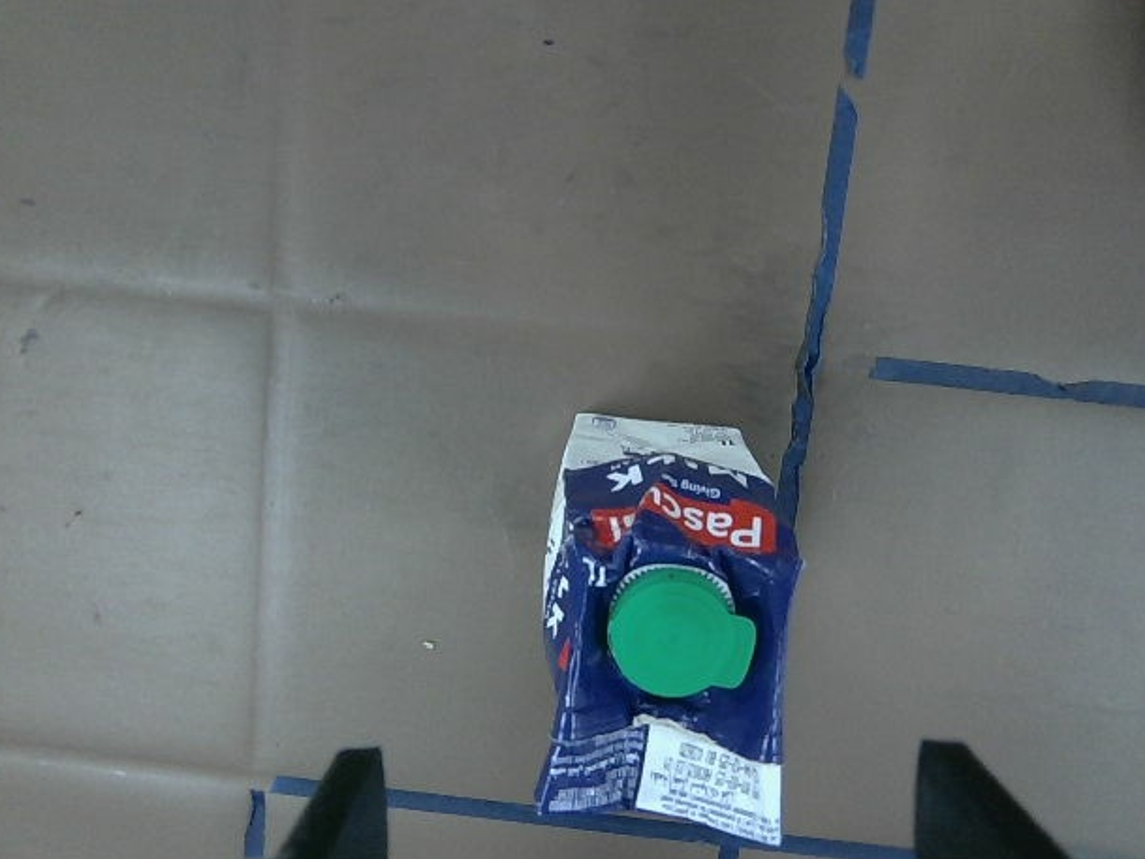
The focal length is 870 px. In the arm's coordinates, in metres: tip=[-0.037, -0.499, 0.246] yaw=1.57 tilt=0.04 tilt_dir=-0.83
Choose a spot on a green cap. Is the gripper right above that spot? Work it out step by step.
Green cap: pixel (679, 645)
Spot straight below the gripper: (638, 660)
Offset right in the image ≈ 0.010 m
Offset up in the image ≈ 0.004 m
Image right, in the arm's axes = (cos(yaw), sin(yaw)) = (cos(1.57), sin(1.57)) = (0.001, 1.000)
Image up, in the arm's axes = (-sin(yaw), cos(yaw)) = (-1.000, 0.001)
Move = offset right × image right + offset up × image up = 0.010 × (0.001, 1.000) + 0.004 × (-1.000, 0.001) = (-0.004, 0.010) m
New position = tip + move = (-0.037, -0.499) + (-0.004, 0.010) = (-0.041, -0.489) m
Distance to move = √((-0.004)² + 0.010²) = 0.011 m
Lined up (within 0.02 m)? 0.011 < 0.02, so yes
